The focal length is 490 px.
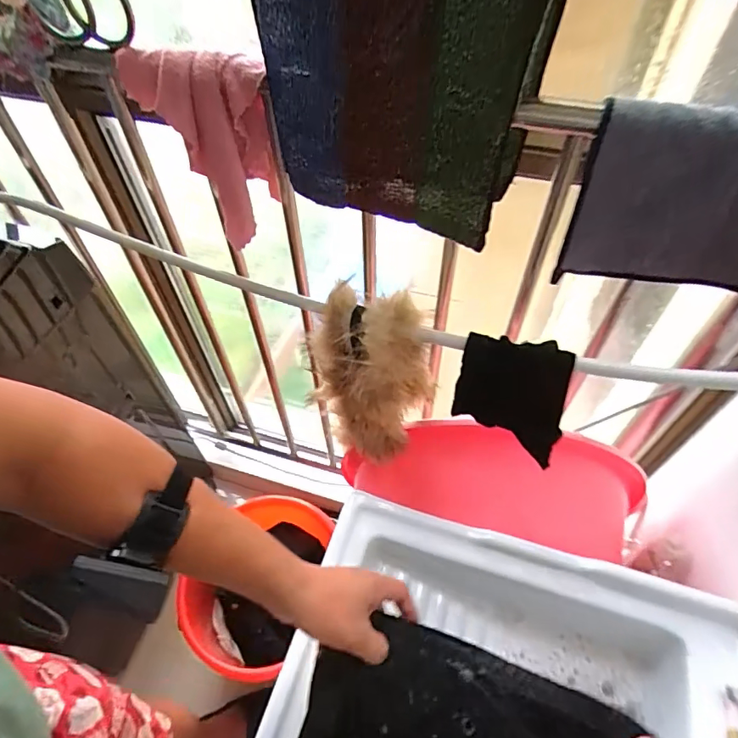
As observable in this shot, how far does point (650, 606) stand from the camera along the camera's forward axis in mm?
572

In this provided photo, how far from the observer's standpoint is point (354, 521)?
2.135ft

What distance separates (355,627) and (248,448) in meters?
0.981

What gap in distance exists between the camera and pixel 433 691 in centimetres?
46.4

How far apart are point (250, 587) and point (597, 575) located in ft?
1.387

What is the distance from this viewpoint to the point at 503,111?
1.517ft

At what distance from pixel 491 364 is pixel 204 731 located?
1083 mm

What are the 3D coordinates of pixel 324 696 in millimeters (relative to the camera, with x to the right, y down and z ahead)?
(-42, 308, 459)

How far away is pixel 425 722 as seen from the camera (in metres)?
0.464

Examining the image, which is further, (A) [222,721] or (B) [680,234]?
(A) [222,721]

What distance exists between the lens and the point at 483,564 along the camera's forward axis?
24.24 inches

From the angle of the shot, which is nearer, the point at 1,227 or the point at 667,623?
the point at 667,623

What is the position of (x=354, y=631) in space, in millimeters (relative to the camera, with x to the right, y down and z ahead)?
(-13, 228, 422)

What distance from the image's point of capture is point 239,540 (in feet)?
1.322

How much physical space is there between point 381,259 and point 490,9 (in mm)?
442

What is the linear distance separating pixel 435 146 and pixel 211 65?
0.258 m

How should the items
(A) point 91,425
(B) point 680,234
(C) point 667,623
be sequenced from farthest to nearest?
(C) point 667,623 → (B) point 680,234 → (A) point 91,425

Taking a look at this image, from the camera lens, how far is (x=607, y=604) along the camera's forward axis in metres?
0.584

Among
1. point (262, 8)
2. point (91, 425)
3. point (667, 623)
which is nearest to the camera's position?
point (91, 425)

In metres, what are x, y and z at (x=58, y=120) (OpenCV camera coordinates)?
(-0.441, -0.352, 0.690)

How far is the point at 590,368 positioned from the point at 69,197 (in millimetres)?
821

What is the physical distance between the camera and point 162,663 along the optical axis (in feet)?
3.781

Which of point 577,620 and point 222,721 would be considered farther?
point 222,721
